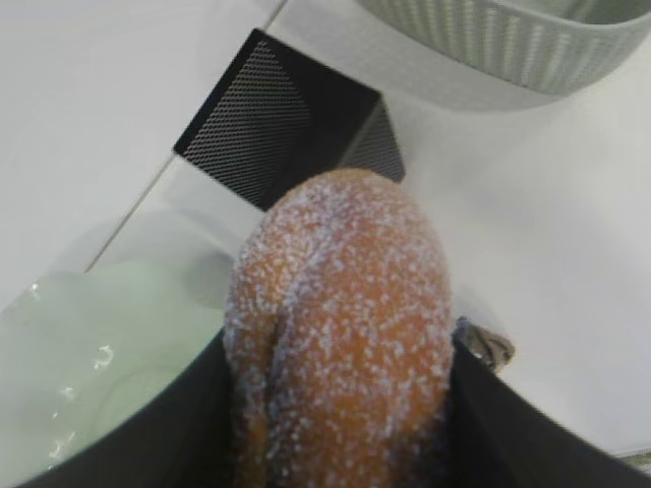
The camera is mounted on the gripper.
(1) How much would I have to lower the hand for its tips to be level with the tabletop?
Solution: The tips are 18.2 cm up.
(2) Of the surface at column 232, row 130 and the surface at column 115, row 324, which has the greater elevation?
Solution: The surface at column 232, row 130 is higher.
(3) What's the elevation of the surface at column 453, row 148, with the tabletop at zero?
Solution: It's 0.0 cm up.
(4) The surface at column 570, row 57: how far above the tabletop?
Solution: Its height is 6.3 cm.
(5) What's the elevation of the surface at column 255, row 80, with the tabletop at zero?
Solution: It's 9.6 cm up.
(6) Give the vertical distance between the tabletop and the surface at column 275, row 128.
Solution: Its height is 6.9 cm.
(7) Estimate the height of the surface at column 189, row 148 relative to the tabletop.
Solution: Its height is 10.7 cm.
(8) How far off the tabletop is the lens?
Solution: The camera is at 30.3 cm.
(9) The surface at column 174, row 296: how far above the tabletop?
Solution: Its height is 3.8 cm.
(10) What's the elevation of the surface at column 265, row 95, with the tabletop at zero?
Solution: Its height is 8.7 cm.
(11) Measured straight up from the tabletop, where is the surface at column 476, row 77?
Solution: Its height is 0.0 cm.
